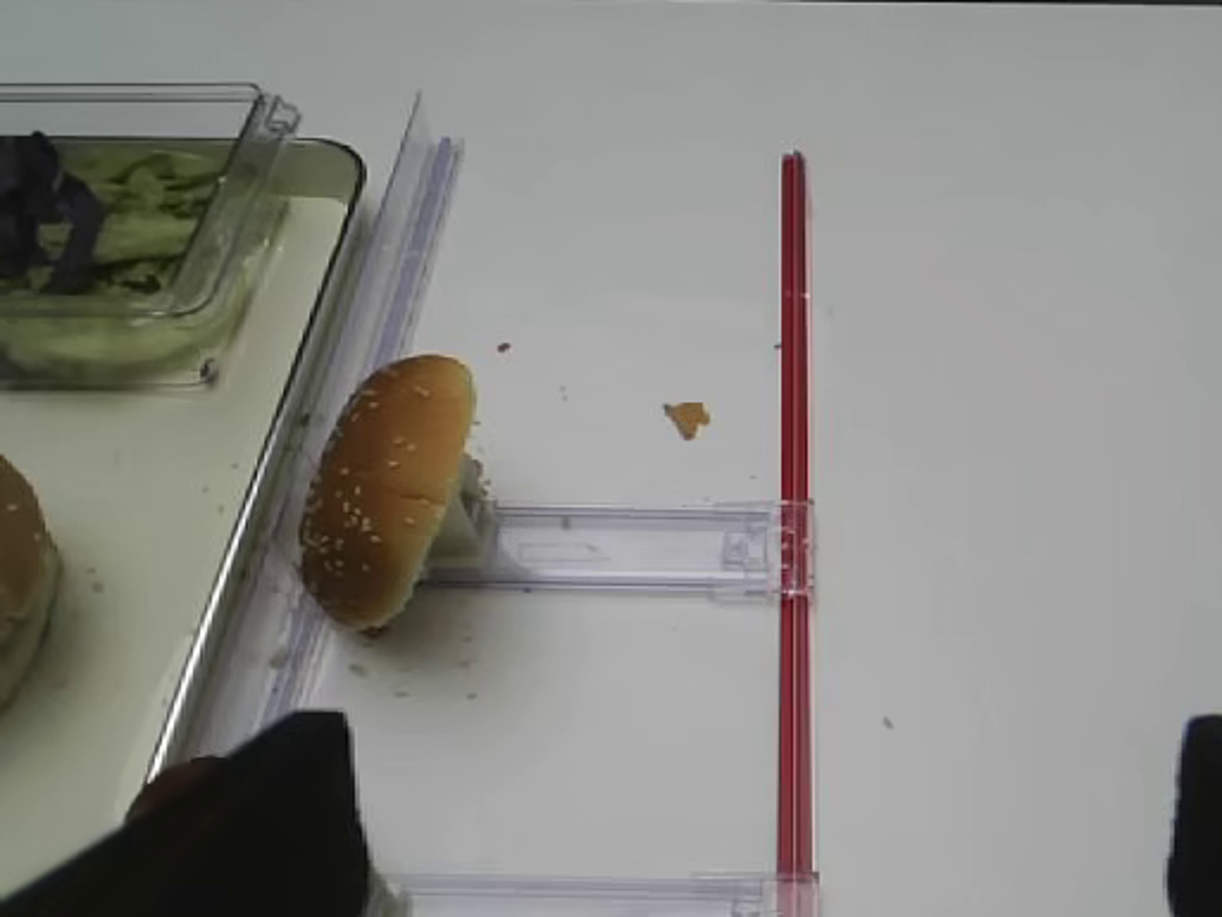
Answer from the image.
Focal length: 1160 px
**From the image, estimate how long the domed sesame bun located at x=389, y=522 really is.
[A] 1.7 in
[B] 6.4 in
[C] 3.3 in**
C

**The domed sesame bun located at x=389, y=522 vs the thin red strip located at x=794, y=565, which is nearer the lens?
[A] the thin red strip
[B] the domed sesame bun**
B

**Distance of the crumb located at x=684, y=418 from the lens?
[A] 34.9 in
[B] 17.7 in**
B

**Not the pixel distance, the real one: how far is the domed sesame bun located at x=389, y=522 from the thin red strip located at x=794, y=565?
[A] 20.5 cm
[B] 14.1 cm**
B

